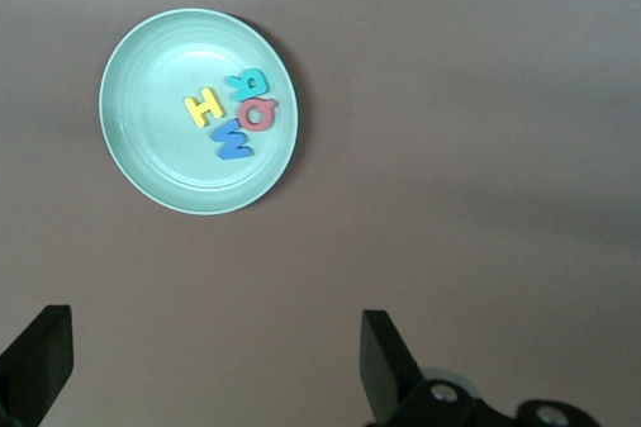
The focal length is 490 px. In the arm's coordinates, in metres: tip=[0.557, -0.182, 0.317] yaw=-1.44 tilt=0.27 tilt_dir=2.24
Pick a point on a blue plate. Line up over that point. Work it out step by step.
Blue plate: pixel (209, 169)
Going straight down, the gripper lands at: (316, 138)
Error right in the image ≈ -0.107 m
Error up in the image ≈ -0.034 m
Image right, in the arm's axes = (cos(yaw), sin(yaw)) = (cos(-1.44), sin(-1.44)) = (0.130, -0.991)
Image up, in the arm's axes = (-sin(yaw), cos(yaw)) = (0.991, 0.130)
Move = error right × image right + error up × image up = -0.107 × (0.130, -0.991) + (-0.034) × (0.991, 0.130) = (-0.048, 0.102) m
Target = tip + move = (0.557, -0.182) + (-0.048, 0.102) = (0.509, -0.080) m
Distance to move = √((-0.048)² + 0.102²) = 0.113 m
Lined up before the move (within 0.02 m)? 0.113 ≥ 0.02, so no
